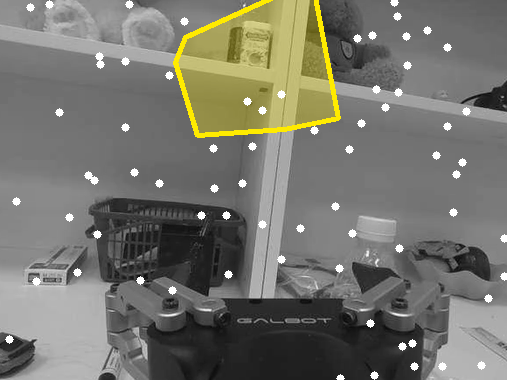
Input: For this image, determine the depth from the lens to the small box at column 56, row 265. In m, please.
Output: Close to 0.524 meters.
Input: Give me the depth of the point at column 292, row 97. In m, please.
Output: It's 0.485 meters away.
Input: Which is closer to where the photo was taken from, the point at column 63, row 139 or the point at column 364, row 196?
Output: That's the point at column 63, row 139.
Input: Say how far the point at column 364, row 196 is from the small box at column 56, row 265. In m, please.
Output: About 0.618 meters.
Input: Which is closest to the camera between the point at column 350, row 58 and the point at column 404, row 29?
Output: the point at column 350, row 58
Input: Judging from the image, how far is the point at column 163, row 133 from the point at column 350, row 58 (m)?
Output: Looks like 0.391 meters.
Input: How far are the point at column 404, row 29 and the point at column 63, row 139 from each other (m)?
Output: About 0.754 meters.
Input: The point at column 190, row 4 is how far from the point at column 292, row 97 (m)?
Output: Straight line: 0.348 meters.
